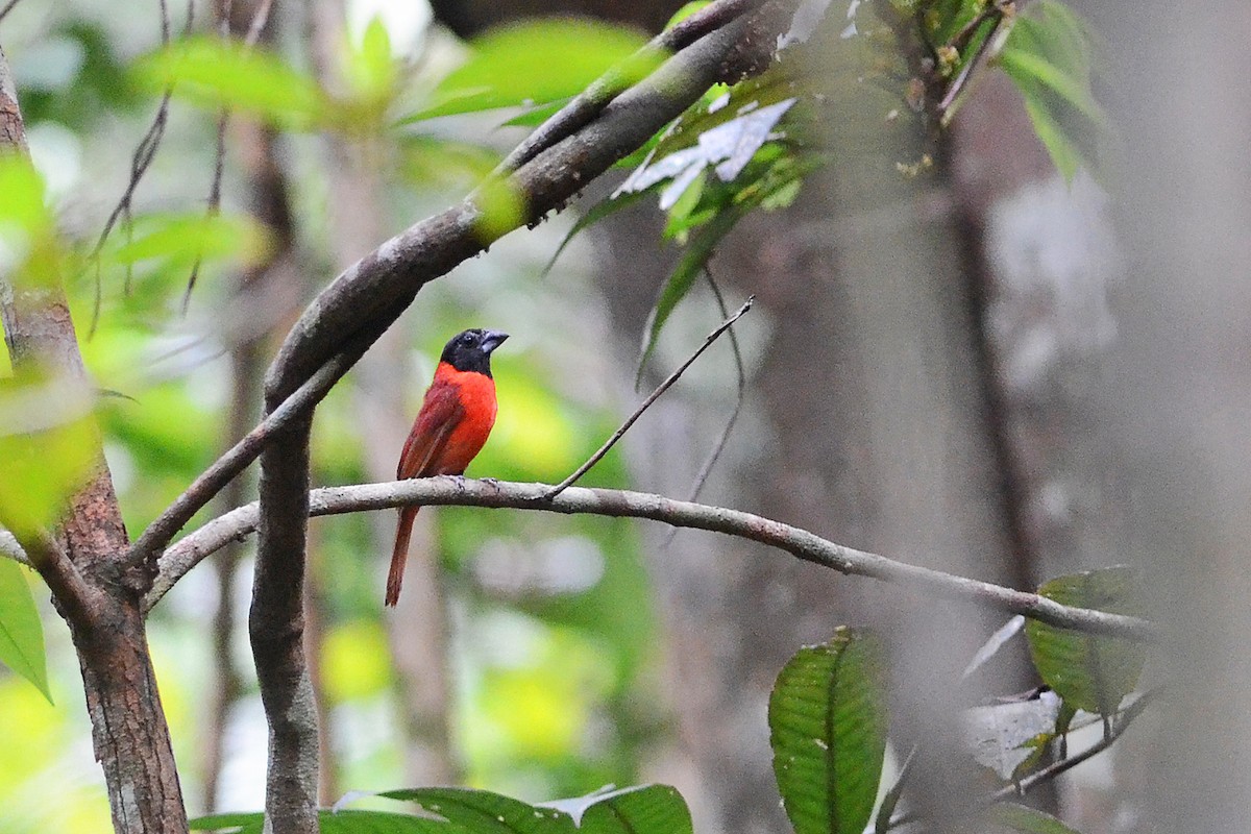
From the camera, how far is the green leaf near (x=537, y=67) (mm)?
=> 1001 millimetres
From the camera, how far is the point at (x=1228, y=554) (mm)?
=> 948 millimetres
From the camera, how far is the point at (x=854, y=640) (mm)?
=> 1441 millimetres
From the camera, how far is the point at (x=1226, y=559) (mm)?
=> 949 millimetres
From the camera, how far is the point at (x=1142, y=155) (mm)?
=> 972 millimetres
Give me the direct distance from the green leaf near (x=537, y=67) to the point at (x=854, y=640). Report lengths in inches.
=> 23.0 inches
